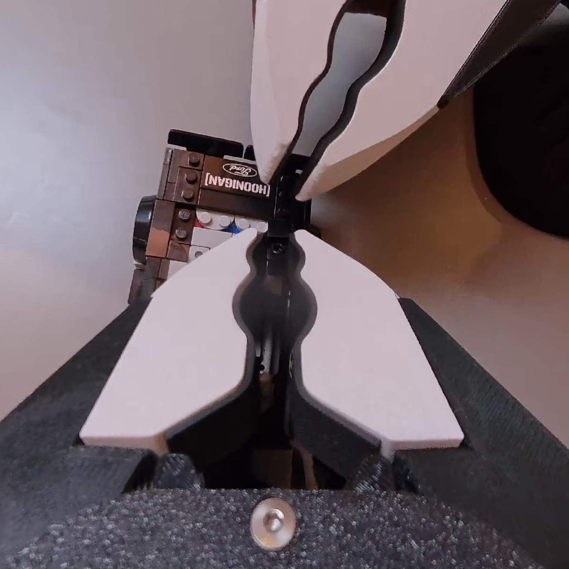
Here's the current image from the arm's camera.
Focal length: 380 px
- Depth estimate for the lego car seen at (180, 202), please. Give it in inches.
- 5.9 inches
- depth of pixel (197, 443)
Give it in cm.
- 6.8 centimeters
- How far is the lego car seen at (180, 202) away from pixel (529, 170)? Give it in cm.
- 19.2 centimeters
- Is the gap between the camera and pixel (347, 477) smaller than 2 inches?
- no
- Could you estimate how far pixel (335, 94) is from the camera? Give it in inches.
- 8.4 inches
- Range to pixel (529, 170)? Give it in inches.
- 8.3 inches
